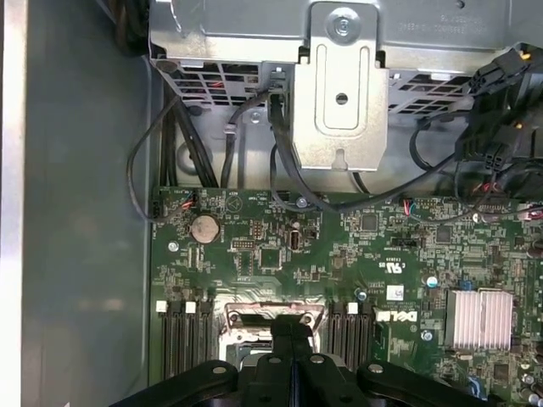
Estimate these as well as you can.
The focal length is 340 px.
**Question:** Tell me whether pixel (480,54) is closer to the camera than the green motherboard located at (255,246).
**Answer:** yep

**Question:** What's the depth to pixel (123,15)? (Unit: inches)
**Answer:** 6.5 inches.

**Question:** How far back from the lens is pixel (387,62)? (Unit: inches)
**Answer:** The depth is 6.8 inches.

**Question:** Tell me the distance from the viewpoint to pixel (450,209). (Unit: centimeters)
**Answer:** It's roughly 25.9 centimeters from the lens.

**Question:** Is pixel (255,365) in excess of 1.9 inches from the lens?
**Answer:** yep

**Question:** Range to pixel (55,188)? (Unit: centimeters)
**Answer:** Roughly 13.6 centimeters.

